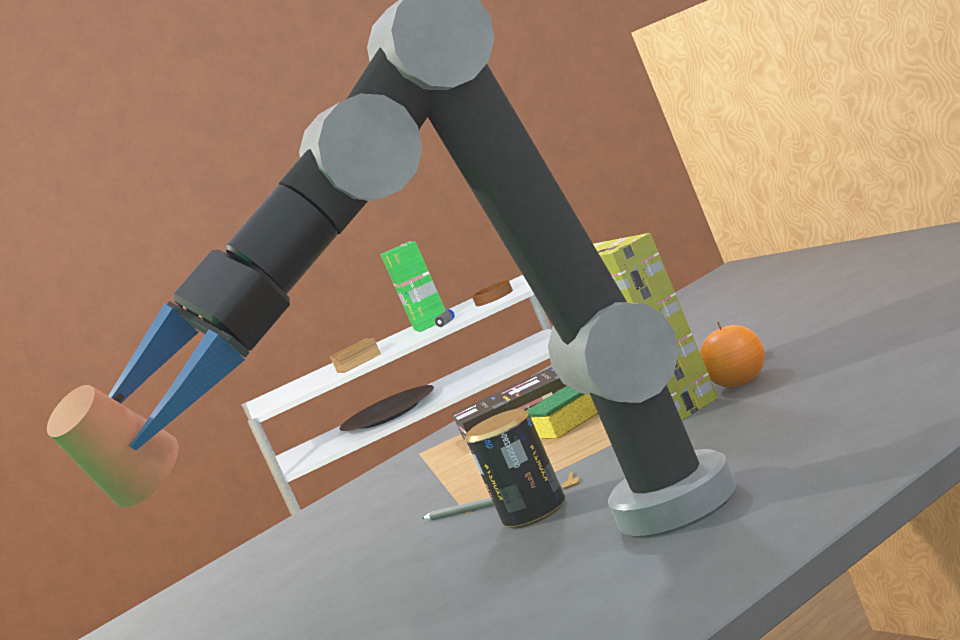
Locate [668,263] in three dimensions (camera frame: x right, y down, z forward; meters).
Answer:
(0.661, -0.198, 4.953)

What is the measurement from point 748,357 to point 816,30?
65.4 centimetres

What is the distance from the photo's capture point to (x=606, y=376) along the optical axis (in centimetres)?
127.9

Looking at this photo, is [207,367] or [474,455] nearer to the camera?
[207,367]

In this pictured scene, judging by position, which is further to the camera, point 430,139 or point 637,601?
point 430,139

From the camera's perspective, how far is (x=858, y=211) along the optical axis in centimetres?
214.7

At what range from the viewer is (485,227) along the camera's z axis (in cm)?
480.6

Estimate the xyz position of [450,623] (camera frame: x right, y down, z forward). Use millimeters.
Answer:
(-28, 283, 1318)

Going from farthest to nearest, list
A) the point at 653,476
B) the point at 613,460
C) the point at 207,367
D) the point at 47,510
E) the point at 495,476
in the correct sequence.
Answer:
the point at 47,510
the point at 613,460
the point at 495,476
the point at 653,476
the point at 207,367

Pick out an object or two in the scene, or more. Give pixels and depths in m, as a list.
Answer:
- pen (459,509): 1.642 m
- sponge (561,413): 1.789 m

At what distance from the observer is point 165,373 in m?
4.616

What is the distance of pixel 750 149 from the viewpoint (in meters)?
2.272

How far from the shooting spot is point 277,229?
121.9cm

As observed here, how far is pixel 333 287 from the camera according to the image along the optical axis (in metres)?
4.712

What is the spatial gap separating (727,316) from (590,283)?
79.6 cm

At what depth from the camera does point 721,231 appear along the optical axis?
241.2 centimetres

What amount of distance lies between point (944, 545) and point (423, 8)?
1.500 meters

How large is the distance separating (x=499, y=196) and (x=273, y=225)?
0.204 metres
